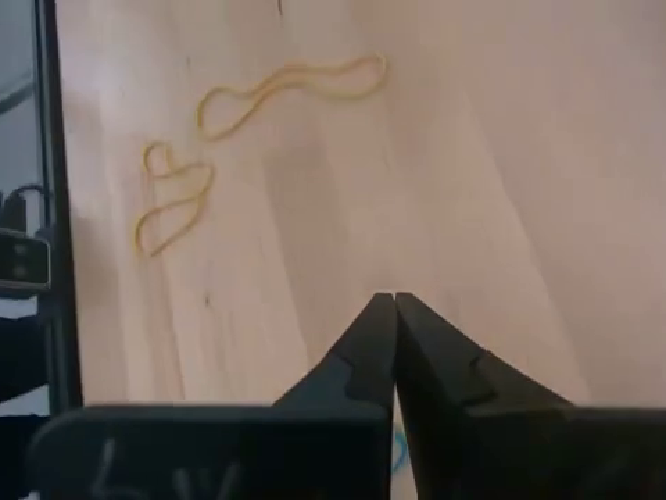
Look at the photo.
The spot at [335, 89] — depth?
Answer:
Approximately 30.4 centimeters
What's the spatial distance between the spot at [451, 185] and the spot at [138, 128]?
Answer:
Approximately 26.2 centimeters
Please determine whether the spot at [451, 185] is closer to the camera than the spot at [138, 128]. Answer yes or no.
Answer:
Yes
how far away is the spot at [47, 396] from the camera in this shot
Answer:
Approximately 34.5 centimeters
